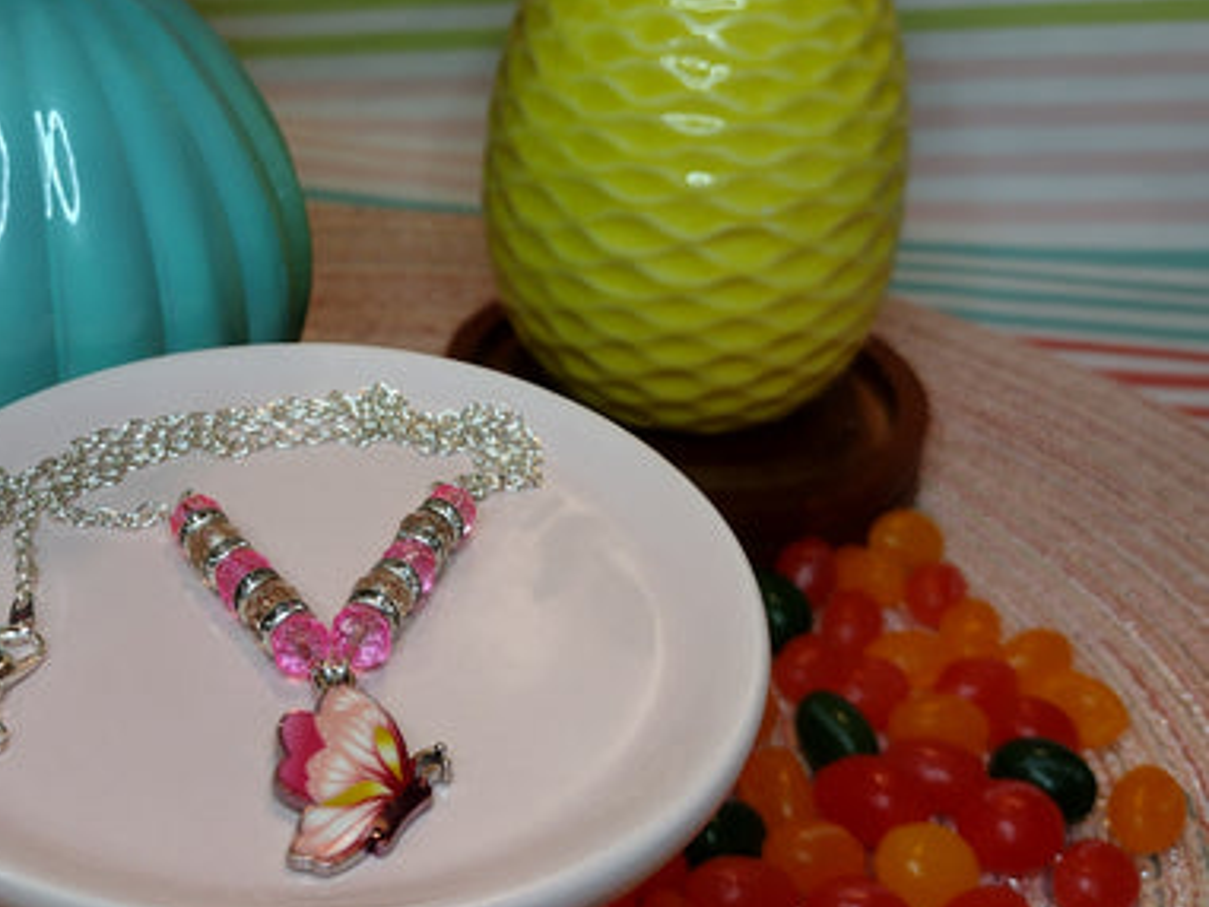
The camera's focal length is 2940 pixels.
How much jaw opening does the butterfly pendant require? around 23 mm
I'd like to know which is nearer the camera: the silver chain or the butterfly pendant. the butterfly pendant
